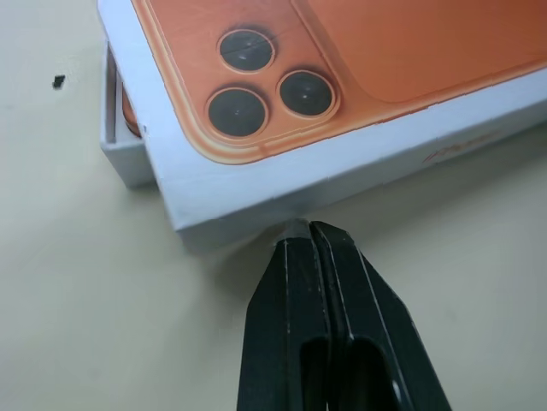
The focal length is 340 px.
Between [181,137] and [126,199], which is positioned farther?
[126,199]

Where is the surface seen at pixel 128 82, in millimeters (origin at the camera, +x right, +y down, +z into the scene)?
(-38, -33, 89)

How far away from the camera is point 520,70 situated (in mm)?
102

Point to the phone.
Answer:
(129,116)

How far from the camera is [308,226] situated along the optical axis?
0.280 feet

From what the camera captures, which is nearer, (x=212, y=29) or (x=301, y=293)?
(x=301, y=293)

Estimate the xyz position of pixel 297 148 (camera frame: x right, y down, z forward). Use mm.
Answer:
(6, -15, 85)

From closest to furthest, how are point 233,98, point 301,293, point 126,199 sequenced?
1. point 301,293
2. point 233,98
3. point 126,199

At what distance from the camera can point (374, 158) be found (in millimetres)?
86

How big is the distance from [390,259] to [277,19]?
0.083 meters

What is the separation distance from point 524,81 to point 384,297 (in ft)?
0.278

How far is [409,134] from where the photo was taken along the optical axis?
0.293 feet

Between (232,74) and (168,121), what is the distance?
23 mm

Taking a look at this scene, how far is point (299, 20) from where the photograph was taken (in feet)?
0.325

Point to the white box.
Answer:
[115,128]

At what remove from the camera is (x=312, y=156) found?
0.084m

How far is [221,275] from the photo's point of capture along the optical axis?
11.1cm

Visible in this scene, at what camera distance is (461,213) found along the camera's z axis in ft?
0.391

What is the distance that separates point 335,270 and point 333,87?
0.173 ft
